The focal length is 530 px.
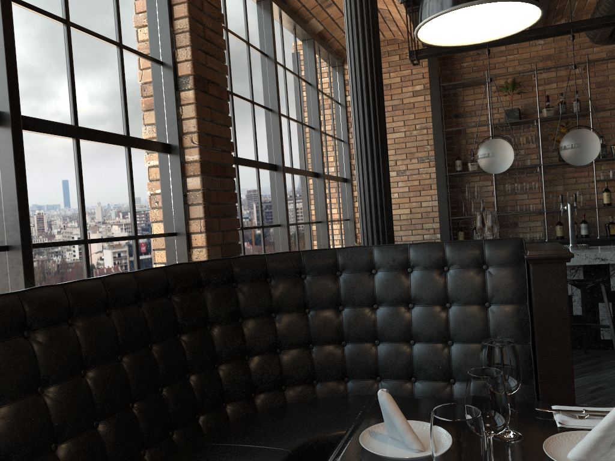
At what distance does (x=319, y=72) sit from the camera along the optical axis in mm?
6482

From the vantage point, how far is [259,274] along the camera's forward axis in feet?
8.55

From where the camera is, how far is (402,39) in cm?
697

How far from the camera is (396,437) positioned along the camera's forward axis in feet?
4.56

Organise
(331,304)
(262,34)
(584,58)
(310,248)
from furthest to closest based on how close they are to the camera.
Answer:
(584,58) → (310,248) → (262,34) → (331,304)

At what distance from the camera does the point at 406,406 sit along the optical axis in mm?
1652

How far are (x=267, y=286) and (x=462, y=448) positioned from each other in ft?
5.63

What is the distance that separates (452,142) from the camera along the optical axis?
719 cm

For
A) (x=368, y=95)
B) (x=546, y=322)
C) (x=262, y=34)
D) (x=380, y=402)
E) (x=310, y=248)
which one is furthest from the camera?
(x=310, y=248)

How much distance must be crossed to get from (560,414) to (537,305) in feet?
2.96

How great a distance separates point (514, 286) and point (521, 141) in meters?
4.71

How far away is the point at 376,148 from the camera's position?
3090 millimetres

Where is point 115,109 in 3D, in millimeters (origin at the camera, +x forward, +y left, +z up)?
(2907, 1047, 661)

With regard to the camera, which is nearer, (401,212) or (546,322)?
(546,322)

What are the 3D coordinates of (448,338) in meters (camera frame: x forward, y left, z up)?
(2.50, -0.66, -0.51)

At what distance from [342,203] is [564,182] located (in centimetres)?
282

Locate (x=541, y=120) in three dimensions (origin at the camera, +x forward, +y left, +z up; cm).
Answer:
(681, -299, 141)

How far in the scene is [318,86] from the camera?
6.10 metres

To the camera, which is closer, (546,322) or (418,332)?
(546,322)

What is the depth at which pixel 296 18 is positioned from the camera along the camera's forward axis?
555cm

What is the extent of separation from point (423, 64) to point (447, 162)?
1332 mm

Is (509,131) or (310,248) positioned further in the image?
(509,131)

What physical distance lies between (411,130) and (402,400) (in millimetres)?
5695
